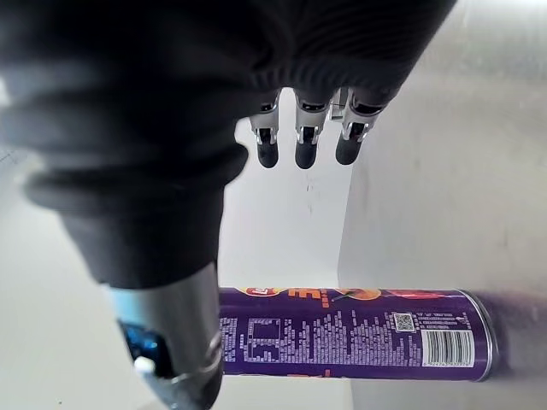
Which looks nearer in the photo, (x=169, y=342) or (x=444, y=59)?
(x=169, y=342)

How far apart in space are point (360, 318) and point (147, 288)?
0.512ft

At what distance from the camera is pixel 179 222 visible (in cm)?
5.9

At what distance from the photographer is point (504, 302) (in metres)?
0.168

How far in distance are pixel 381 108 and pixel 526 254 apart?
129mm

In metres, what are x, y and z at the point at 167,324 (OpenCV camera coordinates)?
(-0.026, 0.029, 0.069)

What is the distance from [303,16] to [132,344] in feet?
0.303

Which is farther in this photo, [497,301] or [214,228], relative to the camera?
[497,301]

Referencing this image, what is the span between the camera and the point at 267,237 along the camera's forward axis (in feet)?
2.608

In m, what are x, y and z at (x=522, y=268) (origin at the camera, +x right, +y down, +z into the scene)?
(0.156, 0.033, 0.156)

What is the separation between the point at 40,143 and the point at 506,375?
258 millimetres

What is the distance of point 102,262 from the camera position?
60 mm

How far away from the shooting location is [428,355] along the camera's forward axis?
17.0 cm

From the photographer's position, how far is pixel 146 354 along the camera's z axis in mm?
72

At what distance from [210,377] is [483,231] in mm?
211

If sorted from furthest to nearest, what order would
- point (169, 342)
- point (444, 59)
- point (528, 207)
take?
point (444, 59), point (528, 207), point (169, 342)

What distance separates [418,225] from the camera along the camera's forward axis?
0.951 feet

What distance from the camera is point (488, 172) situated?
0.186 meters

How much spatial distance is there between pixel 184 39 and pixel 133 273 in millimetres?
50

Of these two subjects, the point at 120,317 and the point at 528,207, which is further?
the point at 528,207

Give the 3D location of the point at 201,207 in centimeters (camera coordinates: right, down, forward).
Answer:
(-1.5, -0.2, 6.1)

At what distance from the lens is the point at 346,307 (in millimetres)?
183

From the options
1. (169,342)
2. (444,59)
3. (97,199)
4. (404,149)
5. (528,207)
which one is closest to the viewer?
(97,199)
